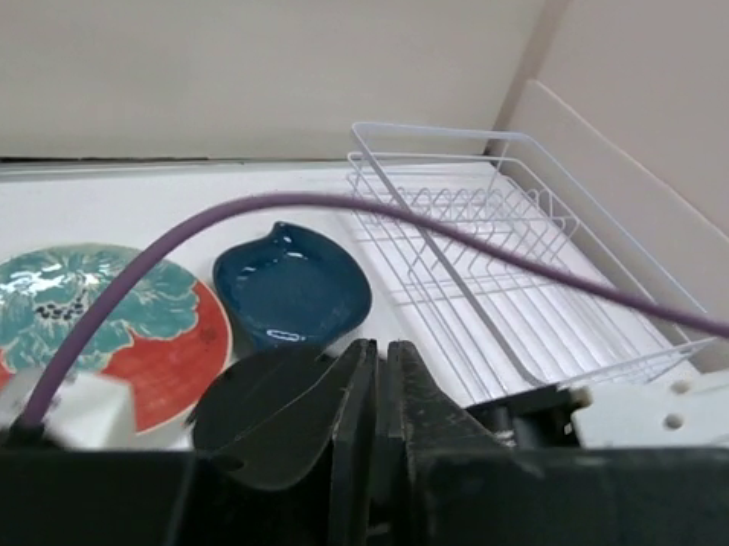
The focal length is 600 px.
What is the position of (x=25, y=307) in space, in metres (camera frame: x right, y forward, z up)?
(-0.280, 0.509, -0.029)

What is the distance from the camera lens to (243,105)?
0.77 m

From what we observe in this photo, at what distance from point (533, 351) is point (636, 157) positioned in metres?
0.37

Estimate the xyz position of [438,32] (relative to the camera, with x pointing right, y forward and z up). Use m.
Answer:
(0.106, 0.846, 0.341)

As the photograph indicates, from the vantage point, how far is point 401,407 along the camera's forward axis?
9.7 cm

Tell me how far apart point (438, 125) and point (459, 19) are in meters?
0.18

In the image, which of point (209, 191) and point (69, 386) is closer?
point (69, 386)

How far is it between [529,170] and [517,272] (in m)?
0.28

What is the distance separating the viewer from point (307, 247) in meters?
0.66

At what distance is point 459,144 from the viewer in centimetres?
102.8

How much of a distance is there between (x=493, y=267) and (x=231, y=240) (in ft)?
1.14

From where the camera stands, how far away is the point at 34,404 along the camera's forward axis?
20.3 cm

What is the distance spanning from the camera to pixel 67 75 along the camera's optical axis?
63.9 cm

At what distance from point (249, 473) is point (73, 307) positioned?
51.5 centimetres

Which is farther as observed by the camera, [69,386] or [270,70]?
[270,70]

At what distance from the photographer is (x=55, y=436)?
0.658 ft

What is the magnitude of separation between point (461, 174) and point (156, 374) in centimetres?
62.3

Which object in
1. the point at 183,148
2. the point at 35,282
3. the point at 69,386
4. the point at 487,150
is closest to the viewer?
the point at 69,386

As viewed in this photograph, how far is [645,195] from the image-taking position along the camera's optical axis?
0.85 meters

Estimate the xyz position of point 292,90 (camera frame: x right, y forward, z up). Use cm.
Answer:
(-9.3, 78.9, 23.7)

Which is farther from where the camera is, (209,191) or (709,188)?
(709,188)

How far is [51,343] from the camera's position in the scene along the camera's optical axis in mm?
495

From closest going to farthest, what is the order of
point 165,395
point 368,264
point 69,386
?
1. point 69,386
2. point 165,395
3. point 368,264
